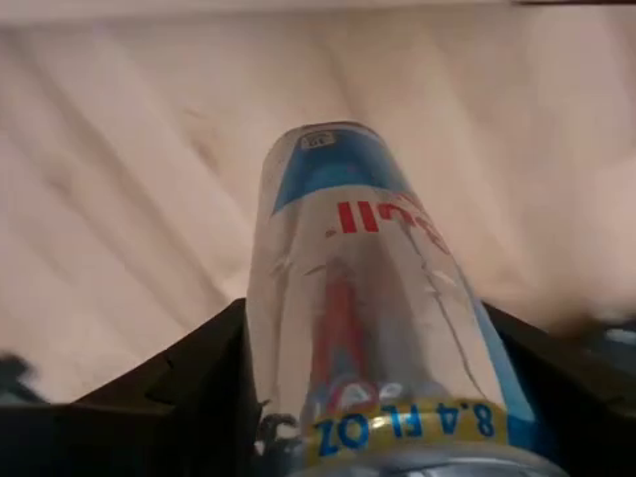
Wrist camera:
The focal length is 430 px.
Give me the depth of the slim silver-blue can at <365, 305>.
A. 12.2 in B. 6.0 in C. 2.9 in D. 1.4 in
C
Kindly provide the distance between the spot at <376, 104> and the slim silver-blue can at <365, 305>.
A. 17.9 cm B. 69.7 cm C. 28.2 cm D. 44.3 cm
A
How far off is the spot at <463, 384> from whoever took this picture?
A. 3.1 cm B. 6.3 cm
B
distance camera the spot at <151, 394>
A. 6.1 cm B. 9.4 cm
A
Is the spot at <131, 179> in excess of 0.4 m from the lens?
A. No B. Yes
A
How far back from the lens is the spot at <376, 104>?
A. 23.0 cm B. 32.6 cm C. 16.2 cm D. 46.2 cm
A
